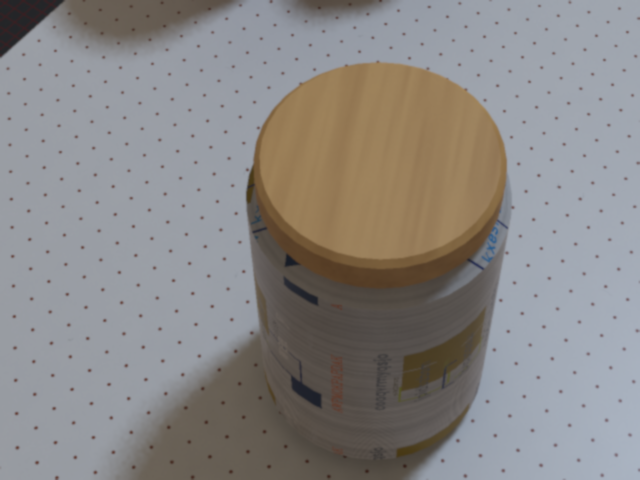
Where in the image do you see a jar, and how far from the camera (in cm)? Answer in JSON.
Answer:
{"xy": [377, 255], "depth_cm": 39.3}

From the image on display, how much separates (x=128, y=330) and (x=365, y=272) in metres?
0.167

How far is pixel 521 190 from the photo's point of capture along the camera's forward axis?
56.9 cm

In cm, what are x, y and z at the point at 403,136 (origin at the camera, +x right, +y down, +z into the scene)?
(2.5, -3.1, 41.6)

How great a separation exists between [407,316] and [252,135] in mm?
195

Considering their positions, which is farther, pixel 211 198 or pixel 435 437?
pixel 211 198

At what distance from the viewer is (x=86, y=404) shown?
52.0 cm

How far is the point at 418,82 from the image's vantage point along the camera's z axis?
427mm

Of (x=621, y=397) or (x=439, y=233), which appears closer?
(x=439, y=233)

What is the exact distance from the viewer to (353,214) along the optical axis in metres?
0.401

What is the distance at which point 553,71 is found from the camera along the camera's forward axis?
23.70 inches

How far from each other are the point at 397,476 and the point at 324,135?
0.148 metres

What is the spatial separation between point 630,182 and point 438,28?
113mm

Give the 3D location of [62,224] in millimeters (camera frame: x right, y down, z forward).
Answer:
(-105, -6, 563)

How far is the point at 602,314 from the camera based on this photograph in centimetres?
53.7

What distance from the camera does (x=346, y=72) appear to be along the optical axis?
1.409 ft

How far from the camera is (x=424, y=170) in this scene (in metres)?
0.409

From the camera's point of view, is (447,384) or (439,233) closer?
(439,233)
